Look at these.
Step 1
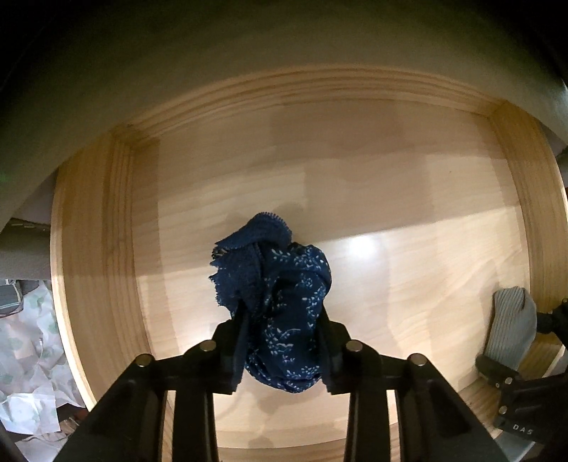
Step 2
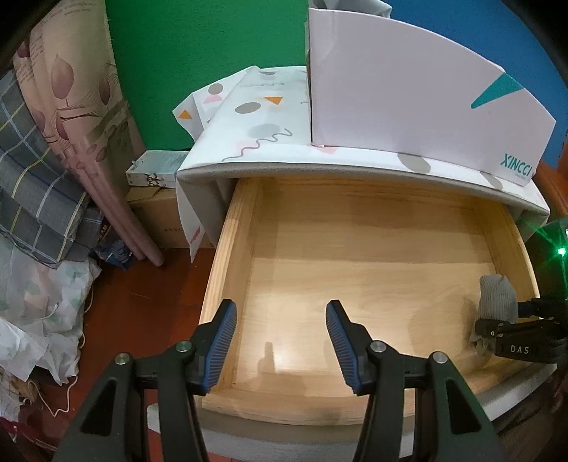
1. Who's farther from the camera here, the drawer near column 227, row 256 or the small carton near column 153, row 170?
the small carton
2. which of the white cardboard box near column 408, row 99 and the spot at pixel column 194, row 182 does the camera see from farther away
the spot at pixel column 194, row 182
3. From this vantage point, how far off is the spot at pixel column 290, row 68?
34.4 cm
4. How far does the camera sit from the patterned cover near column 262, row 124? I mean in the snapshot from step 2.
19.5 cm
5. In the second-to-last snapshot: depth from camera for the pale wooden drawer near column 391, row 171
13.3 cm
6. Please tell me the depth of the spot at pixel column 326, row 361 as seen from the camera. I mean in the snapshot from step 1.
7.4 cm
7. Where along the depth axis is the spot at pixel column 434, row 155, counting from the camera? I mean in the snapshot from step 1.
13.2 cm
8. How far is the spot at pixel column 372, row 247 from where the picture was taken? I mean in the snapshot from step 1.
13.0 cm
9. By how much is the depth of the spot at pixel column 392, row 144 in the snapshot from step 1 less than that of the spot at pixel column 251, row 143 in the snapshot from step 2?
4.0 cm
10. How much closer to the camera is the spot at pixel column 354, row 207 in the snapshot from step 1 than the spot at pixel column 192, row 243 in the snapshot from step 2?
17.1 cm
